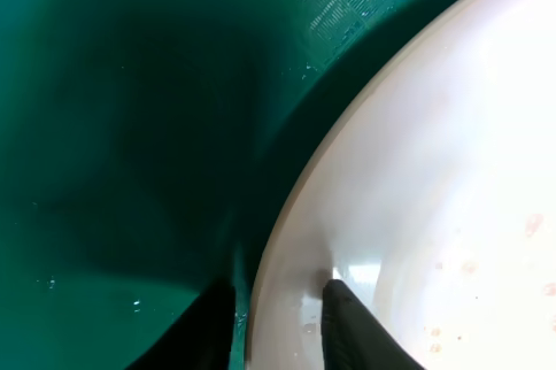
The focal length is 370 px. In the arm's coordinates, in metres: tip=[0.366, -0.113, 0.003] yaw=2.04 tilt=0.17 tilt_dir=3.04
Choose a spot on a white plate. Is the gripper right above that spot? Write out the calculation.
White plate: at (464, 205)
Going straight down, the gripper lands at: (275, 296)
Offset right in the image ≈ 0.049 m
Offset up in the image ≈ 0.023 m
Image right, in the arm's axes = (cos(yaw), sin(yaw)) = (cos(2.04), sin(2.04)) = (-0.452, 0.892)
Image up, in the arm's axes = (-sin(yaw), cos(yaw)) = (-0.892, -0.452)
Move = offset right × image right + offset up × image up = 0.049 × (-0.452, 0.892) + 0.023 × (-0.892, -0.452) = (-0.043, 0.033) m
Goal = tip + move = (0.366, -0.113) + (-0.043, 0.033) = (0.323, -0.080) m
Distance to move = √((-0.043)² + 0.033²) = 0.054 m
Lined up (within 0.02 m)? 0.054 ≥ 0.02, so no
